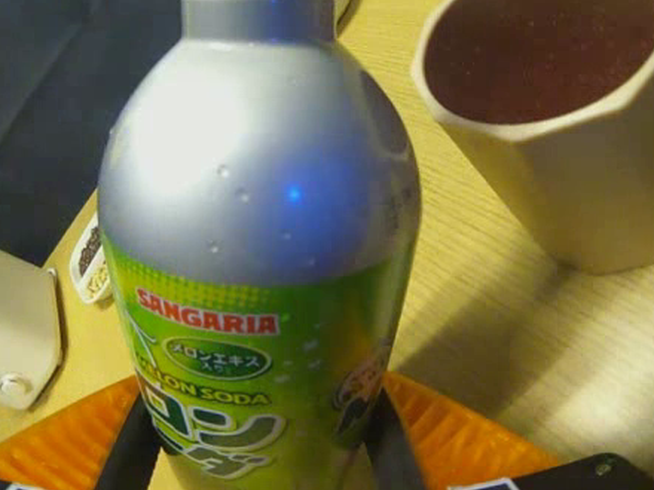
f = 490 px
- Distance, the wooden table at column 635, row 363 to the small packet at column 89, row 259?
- ~493 millimeters
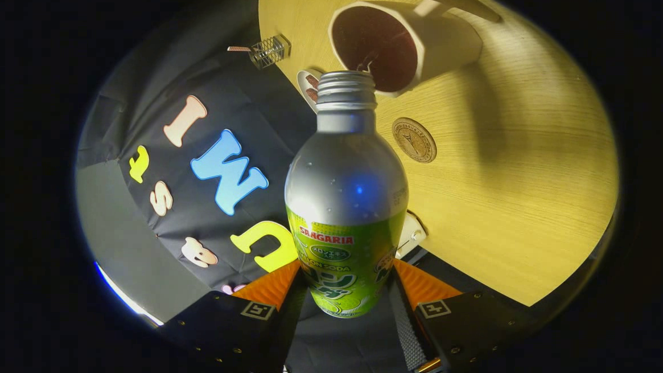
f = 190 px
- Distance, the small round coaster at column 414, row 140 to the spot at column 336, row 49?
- ~255 millimeters
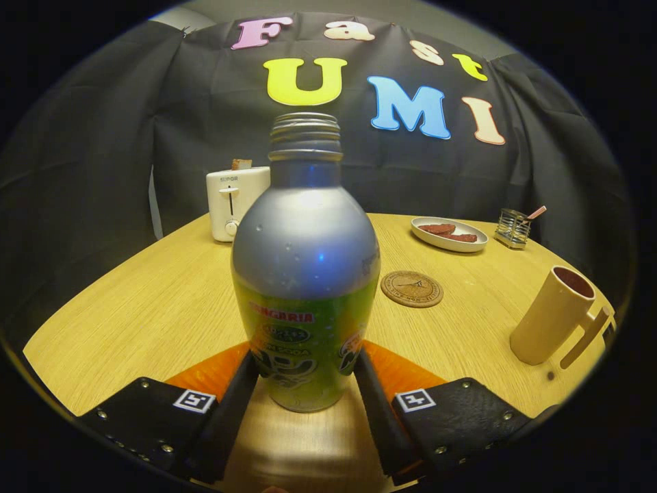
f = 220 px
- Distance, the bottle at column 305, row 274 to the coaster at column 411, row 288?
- ~260 millimeters
